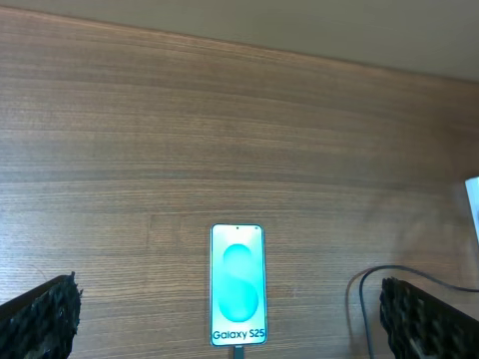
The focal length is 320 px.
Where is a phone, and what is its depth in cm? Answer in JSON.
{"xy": [237, 268], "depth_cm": 41.1}
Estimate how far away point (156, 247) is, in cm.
40.1
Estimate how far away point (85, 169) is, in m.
0.407
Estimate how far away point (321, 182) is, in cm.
49.0
